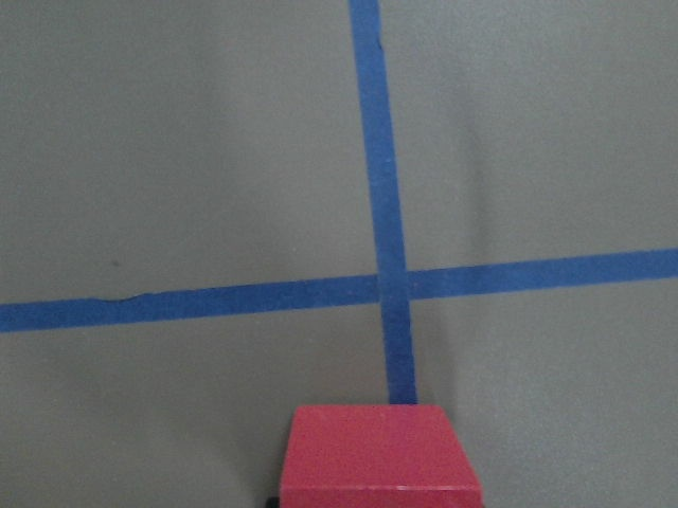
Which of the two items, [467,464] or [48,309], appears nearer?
[467,464]

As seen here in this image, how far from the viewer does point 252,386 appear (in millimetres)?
174

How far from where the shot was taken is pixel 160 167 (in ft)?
0.563

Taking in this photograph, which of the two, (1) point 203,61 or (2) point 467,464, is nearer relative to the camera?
(2) point 467,464

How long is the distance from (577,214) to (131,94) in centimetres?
16.0

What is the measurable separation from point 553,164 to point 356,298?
8.2cm

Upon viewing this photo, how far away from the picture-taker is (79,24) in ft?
0.559

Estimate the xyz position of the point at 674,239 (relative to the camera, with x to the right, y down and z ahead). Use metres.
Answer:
(0.115, -0.006, 0.168)

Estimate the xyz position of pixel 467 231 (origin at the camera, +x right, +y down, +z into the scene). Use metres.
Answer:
(0.044, -0.009, 0.170)

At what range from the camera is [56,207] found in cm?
17.3

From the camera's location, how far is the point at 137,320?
174 millimetres

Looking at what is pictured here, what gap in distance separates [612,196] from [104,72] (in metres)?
0.181

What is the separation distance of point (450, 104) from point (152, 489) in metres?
0.172

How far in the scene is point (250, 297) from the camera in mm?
172

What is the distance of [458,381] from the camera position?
0.564ft

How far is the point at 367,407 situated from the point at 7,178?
0.488 feet

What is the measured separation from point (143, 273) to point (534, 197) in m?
0.138

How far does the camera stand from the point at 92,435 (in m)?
0.176

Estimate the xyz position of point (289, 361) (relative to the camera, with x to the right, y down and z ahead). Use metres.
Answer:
(-0.017, 0.037, 0.173)

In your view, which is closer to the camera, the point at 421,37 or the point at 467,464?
the point at 467,464

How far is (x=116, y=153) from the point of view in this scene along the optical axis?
0.172 meters
